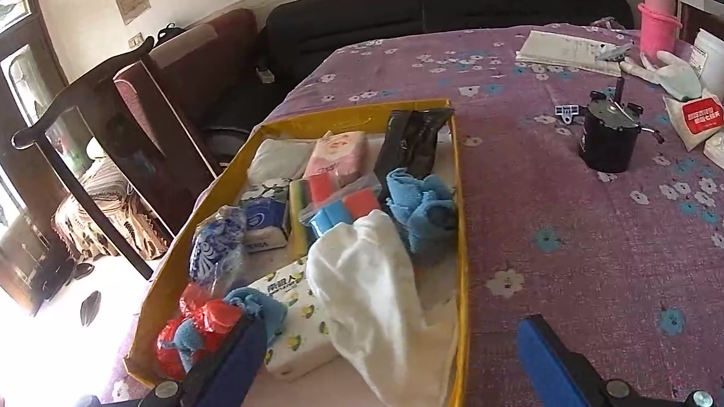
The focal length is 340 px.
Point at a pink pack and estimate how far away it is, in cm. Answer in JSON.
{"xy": [338, 153], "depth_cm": 32.6}
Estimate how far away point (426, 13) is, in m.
1.32
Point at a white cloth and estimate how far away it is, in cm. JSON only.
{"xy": [359, 269], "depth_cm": 18.6}
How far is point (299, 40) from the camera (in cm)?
146.7
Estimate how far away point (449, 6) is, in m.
1.30
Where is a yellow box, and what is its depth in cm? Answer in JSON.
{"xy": [371, 118], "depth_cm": 36.7}
